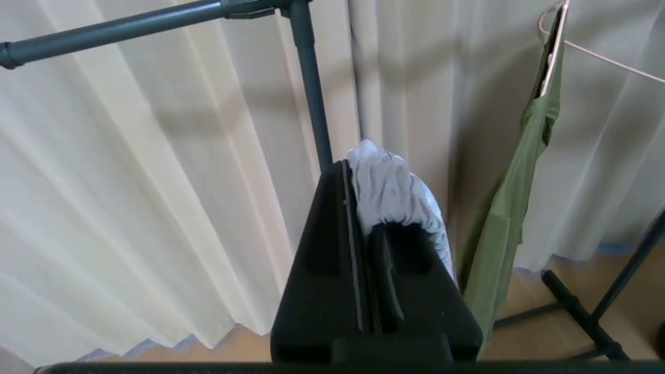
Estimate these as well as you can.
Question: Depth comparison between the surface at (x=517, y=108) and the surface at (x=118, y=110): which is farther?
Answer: The surface at (x=517, y=108) is farther.

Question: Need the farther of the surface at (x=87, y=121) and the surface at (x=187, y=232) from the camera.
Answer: I think the surface at (x=187, y=232).

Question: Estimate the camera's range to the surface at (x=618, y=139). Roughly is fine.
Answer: Somewhere near 88 cm.

